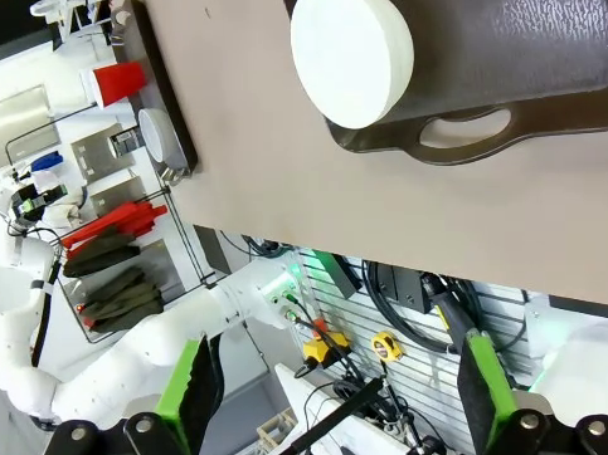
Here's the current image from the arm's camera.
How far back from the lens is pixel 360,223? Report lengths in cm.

49.8 centimetres

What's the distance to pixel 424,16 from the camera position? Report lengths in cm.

29.9 centimetres

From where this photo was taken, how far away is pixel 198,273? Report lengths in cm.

463.7 centimetres

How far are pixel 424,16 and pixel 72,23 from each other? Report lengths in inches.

154.3 inches

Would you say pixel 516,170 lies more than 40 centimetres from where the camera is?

no

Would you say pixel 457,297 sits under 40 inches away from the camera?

yes

